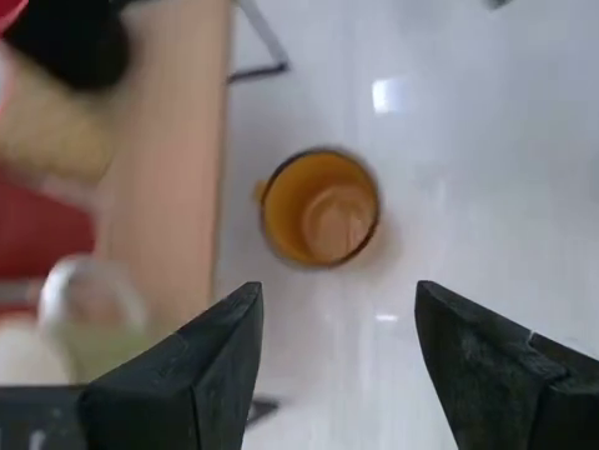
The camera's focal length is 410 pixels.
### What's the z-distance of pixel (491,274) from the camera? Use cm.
The camera is 38.8 centimeters from pixel (491,274).

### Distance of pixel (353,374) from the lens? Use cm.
41.5 centimeters, roughly.

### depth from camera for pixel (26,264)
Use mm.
Estimated at 301 millimeters.

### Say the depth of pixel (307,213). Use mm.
439 millimeters from the camera.

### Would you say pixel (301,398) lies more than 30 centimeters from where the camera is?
Yes

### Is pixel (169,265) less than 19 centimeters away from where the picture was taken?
No

